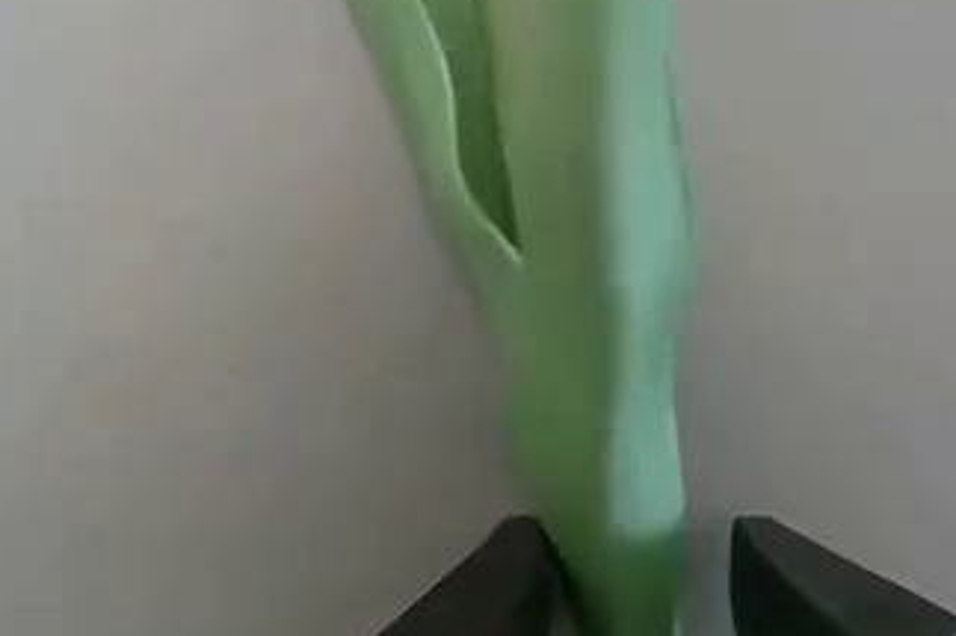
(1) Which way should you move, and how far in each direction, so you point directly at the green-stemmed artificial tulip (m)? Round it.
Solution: left: 0.01 / up: 0.06
